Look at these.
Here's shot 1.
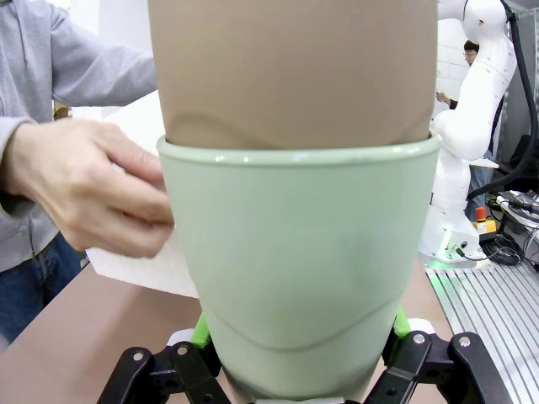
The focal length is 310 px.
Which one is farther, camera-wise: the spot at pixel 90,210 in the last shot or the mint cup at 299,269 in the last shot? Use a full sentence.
Measured from the camera, the farther of the spot at pixel 90,210 in the last shot and the mint cup at 299,269 in the last shot is the spot at pixel 90,210 in the last shot.
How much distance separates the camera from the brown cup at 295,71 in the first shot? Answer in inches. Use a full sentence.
The brown cup at 295,71 in the first shot lies at roughly 2.0 inches from the camera.
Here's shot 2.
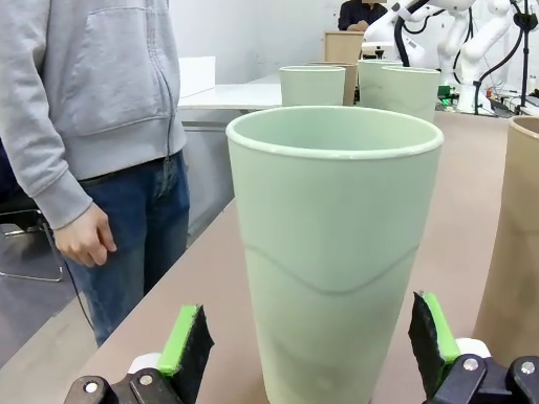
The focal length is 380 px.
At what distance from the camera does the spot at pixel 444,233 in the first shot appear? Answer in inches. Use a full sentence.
The z-distance from the camera to the spot at pixel 444,233 in the first shot is 29.1 inches.
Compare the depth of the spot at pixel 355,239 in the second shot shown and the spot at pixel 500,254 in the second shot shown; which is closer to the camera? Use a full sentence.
Out of the spot at pixel 355,239 in the second shot shown and the spot at pixel 500,254 in the second shot shown, closest to the camera is the spot at pixel 355,239 in the second shot shown.
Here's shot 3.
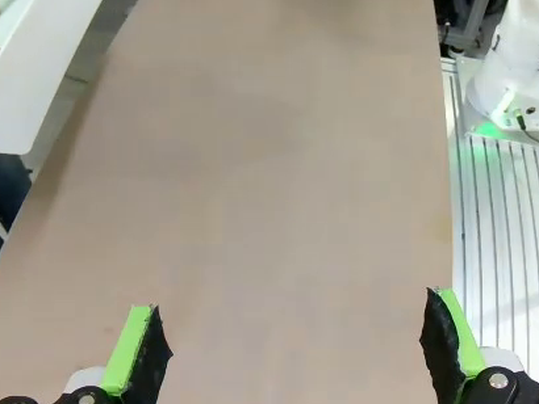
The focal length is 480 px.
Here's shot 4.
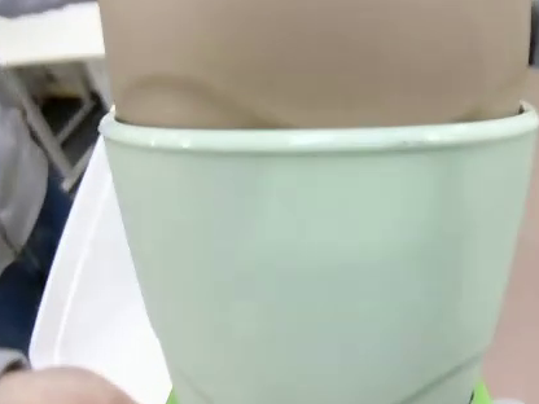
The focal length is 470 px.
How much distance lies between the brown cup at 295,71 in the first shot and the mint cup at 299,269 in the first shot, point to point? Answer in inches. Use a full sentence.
Measured point to point, the brown cup at 295,71 in the first shot and the mint cup at 299,269 in the first shot are 1.5 inches apart.
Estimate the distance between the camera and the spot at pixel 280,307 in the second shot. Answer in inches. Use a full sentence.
The range from the camera to the spot at pixel 280,307 in the second shot is 6.1 inches.
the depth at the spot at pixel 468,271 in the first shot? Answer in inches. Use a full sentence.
Looking through the camera, the spot at pixel 468,271 in the first shot is about 27.8 inches away.
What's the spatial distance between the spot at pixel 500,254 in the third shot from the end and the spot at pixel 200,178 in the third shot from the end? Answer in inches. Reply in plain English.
Straight-line distance, the spot at pixel 500,254 in the third shot from the end to the spot at pixel 200,178 in the third shot from the end: 88.4 inches.
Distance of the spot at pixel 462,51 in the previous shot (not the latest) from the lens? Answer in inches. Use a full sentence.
The distance from the camera to the spot at pixel 462,51 in the previous shot (not the latest) comes out to 81.3 inches.
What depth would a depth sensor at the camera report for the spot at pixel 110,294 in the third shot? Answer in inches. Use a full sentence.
From where the picture was taken, the spot at pixel 110,294 in the third shot is about 22.2 inches away.
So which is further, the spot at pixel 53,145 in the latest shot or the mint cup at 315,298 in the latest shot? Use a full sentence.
Of the spot at pixel 53,145 in the latest shot and the mint cup at 315,298 in the latest shot, the more distant from the viewpoint is the spot at pixel 53,145 in the latest shot.
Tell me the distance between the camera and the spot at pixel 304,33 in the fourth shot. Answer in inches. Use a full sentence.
The spot at pixel 304,33 in the fourth shot has a depth from the camera of 2.0 inches.
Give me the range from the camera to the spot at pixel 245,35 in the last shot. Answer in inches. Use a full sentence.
As far as I can tell, the spot at pixel 245,35 in the last shot is 2.1 inches from the camera.
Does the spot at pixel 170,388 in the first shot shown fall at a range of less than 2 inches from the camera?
no
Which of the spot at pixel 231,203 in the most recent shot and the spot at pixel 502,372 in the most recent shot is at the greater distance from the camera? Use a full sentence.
Checking the spot at pixel 231,203 in the most recent shot against the spot at pixel 502,372 in the most recent shot, the farther from the camera turns out to be the spot at pixel 502,372 in the most recent shot.
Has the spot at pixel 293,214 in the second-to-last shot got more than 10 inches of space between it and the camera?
yes
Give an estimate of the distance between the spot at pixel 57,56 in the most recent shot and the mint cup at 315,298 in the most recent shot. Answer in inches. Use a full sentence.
The segment joining the spot at pixel 57,56 in the most recent shot and the mint cup at 315,298 in the most recent shot has a length of 50.6 inches.
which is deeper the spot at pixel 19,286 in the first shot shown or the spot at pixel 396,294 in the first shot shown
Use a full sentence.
Of the spot at pixel 19,286 in the first shot shown and the spot at pixel 396,294 in the first shot shown, the more remote from the camera is the spot at pixel 19,286 in the first shot shown.
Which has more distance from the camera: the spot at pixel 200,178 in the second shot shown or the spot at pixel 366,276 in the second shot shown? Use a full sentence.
Of the spot at pixel 366,276 in the second shot shown and the spot at pixel 200,178 in the second shot shown, the more remote from the camera is the spot at pixel 200,178 in the second shot shown.
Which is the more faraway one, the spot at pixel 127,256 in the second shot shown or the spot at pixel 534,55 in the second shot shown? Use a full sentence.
Of the pair the spot at pixel 127,256 in the second shot shown and the spot at pixel 534,55 in the second shot shown, the one farther out is the spot at pixel 534,55 in the second shot shown.
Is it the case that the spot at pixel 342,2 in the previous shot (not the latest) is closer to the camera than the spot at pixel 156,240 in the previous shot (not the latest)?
no
